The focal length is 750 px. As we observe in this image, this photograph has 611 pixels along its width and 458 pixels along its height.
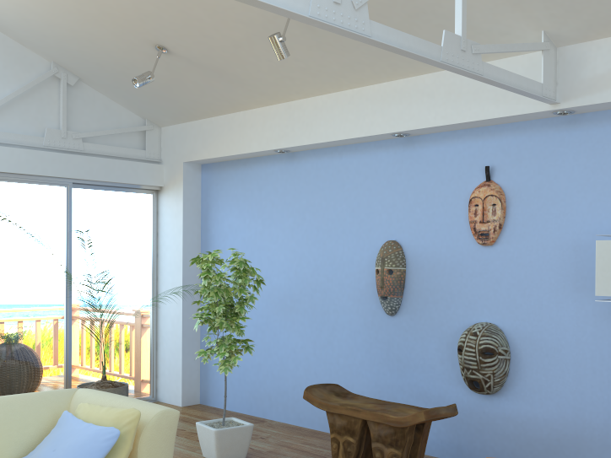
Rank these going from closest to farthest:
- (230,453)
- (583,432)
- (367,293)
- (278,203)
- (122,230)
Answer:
(583,432)
(230,453)
(367,293)
(278,203)
(122,230)

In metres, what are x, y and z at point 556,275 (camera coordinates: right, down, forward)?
(1.50, 0.28, 4.40)

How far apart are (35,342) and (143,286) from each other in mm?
1120

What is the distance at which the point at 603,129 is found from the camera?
424 cm

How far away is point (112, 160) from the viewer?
666 centimetres

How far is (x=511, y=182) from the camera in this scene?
4.65 m

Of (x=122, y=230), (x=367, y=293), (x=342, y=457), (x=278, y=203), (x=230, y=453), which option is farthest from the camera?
(x=122, y=230)

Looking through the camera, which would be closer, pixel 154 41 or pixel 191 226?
pixel 154 41

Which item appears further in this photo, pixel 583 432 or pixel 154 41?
pixel 154 41

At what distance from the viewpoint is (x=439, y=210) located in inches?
198

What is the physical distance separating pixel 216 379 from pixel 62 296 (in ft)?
4.92

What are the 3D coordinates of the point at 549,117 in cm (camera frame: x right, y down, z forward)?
(147, -67, 448)

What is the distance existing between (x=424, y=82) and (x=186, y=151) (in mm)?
2635

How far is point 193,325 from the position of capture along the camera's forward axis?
22.4 ft

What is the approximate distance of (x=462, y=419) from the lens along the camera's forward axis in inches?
190

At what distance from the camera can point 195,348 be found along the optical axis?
684 cm

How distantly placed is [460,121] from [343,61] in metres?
0.91

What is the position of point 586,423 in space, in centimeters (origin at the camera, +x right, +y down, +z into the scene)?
(163, 113, 423)

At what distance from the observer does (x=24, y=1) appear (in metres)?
5.53

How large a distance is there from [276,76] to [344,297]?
5.59 feet

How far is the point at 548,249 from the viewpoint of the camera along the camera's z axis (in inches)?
175

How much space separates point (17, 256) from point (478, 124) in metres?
3.78

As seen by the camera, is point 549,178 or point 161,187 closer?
point 549,178
